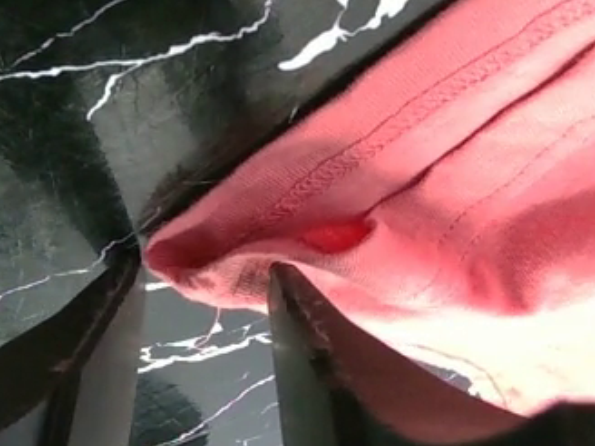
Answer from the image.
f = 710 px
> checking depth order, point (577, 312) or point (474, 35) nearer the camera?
Point (474, 35) sits closer.
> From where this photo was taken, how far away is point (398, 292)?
Point (398, 292) sits about 14.6 centimetres away.
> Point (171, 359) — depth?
Looks like 18.9 centimetres.
